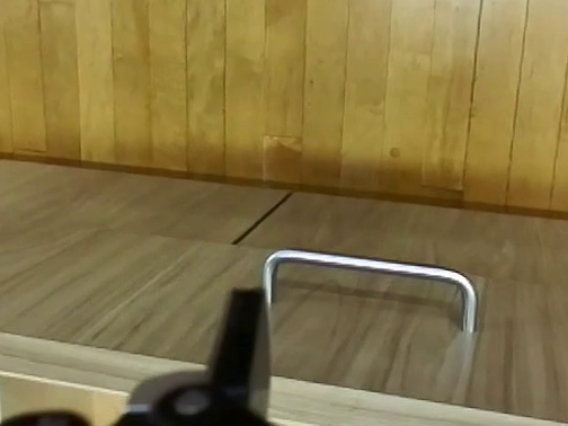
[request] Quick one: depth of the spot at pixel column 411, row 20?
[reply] 1.077 meters, roughly.
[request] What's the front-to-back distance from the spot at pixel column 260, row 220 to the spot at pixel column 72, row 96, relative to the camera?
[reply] The spot at pixel column 72, row 96 is 0.279 meters farther back.
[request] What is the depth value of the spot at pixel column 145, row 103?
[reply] The camera is 1.219 meters from the spot at pixel column 145, row 103.
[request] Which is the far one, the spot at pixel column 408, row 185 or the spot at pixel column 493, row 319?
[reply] Looks like the spot at pixel column 408, row 185.
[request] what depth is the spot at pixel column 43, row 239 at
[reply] Maybe 0.885 meters.
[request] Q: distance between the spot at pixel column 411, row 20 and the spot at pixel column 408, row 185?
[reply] ~0.222 meters
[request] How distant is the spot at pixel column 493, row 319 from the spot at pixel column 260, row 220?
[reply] It comes to 0.582 meters.
